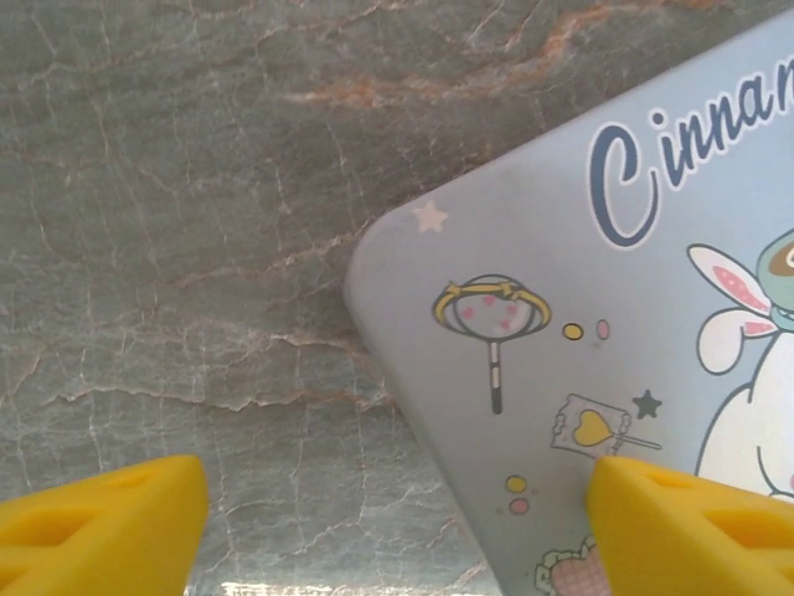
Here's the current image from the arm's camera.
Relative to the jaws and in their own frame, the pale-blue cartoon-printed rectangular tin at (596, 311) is 43 mm right, 24 mm up and 25 mm forward.
